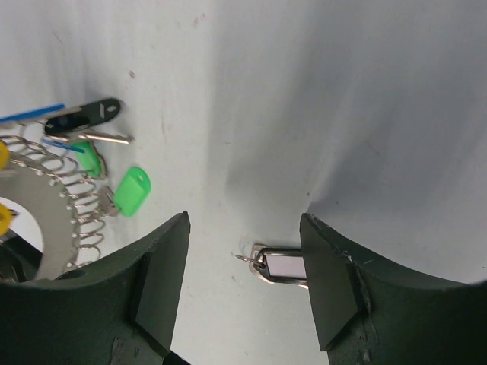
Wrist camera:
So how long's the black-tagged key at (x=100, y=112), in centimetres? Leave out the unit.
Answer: 4.7
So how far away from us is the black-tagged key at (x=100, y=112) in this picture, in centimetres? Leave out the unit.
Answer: 18.7
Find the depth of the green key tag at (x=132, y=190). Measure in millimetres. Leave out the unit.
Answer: 216
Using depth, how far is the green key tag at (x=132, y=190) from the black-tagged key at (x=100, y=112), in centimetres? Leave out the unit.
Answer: 5.9
